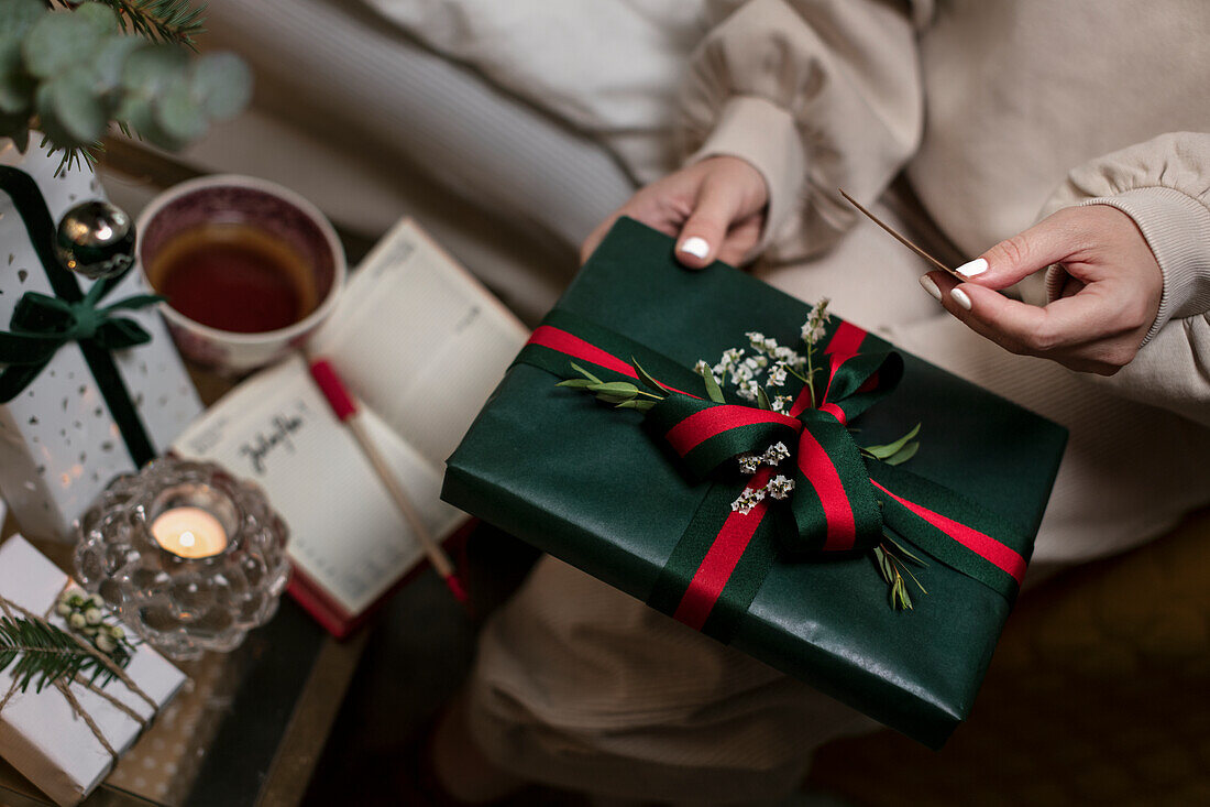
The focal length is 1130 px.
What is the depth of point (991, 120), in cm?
64.8
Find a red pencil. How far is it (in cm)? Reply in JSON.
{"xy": [383, 470], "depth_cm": 72.8}
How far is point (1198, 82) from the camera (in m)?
0.58
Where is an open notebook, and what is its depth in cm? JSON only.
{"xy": [403, 405], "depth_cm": 76.4}
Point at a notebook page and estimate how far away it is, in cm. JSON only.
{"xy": [322, 482], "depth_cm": 71.8}
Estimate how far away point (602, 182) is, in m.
0.78
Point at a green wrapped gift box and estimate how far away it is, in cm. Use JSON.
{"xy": [689, 515], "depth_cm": 50.5}
